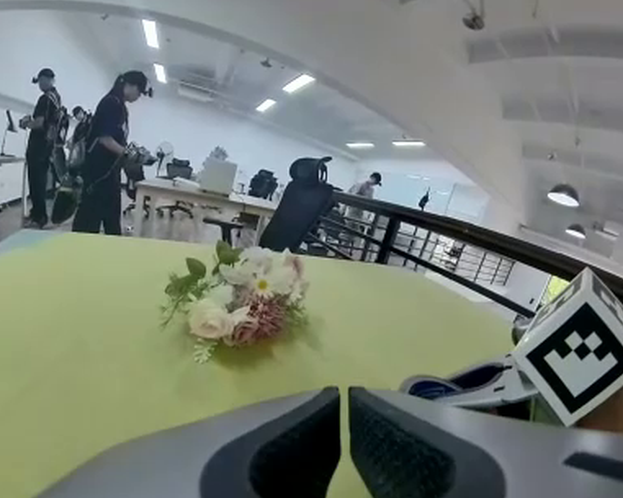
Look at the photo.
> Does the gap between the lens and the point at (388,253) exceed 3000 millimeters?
No
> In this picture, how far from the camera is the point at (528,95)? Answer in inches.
Somewhere near 109.9 inches.
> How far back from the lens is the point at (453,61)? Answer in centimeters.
The point at (453,61) sits about 278.6 centimeters away.
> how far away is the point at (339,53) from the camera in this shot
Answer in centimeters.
218.3 centimeters from the camera.
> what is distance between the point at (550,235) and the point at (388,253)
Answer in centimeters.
Somewhere around 573.2 centimeters.
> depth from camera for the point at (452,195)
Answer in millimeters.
4867 millimeters.
